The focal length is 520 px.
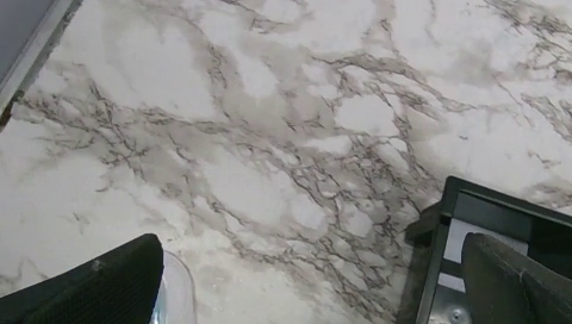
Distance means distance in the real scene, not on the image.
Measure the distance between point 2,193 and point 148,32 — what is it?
17.4cm

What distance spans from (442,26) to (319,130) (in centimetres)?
16.5

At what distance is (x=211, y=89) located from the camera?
45.3 cm

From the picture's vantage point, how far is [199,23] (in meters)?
0.47

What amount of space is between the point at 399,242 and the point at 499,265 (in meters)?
0.32

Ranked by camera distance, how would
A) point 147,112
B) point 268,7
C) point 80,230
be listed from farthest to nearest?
point 268,7 → point 147,112 → point 80,230

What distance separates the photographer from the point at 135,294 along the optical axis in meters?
0.13

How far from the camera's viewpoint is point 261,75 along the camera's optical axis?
0.46 meters

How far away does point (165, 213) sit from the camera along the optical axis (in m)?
0.42

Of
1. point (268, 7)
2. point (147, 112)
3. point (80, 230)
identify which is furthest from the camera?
point (268, 7)

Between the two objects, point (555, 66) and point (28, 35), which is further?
point (555, 66)

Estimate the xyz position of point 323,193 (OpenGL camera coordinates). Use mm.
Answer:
(33, -27, -437)

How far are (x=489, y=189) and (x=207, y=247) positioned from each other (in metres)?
0.22

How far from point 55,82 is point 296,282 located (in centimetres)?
25.6

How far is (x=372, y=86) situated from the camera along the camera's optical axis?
468mm

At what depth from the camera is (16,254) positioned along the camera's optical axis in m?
0.41

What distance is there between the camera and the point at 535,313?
0.304ft

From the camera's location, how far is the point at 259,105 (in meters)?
0.45

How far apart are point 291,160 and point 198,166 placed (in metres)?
0.08

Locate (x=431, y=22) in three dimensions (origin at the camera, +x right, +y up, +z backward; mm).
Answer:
(142, 135, -492)

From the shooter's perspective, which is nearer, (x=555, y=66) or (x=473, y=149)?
(x=473, y=149)

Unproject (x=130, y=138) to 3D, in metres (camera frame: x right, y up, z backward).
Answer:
(-0.125, 0.019, -0.436)
